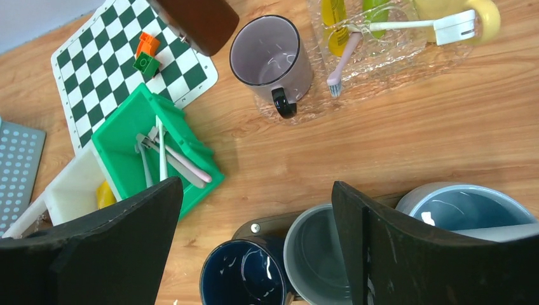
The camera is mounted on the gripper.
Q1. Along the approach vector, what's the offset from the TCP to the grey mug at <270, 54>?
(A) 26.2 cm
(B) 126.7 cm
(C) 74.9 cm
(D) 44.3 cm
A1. A

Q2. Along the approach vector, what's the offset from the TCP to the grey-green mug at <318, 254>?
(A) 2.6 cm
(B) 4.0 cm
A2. A

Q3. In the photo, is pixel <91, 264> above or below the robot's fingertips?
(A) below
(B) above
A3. A

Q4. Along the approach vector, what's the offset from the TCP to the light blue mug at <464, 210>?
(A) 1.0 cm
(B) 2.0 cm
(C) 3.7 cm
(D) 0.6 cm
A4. C

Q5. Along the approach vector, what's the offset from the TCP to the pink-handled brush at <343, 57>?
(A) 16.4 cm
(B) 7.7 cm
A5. A

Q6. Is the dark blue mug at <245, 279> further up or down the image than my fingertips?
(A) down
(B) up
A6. A

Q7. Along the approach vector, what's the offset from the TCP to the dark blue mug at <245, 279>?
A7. 0.7 cm

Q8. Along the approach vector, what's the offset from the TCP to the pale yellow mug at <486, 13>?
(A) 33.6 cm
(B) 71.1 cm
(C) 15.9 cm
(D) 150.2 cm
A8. C

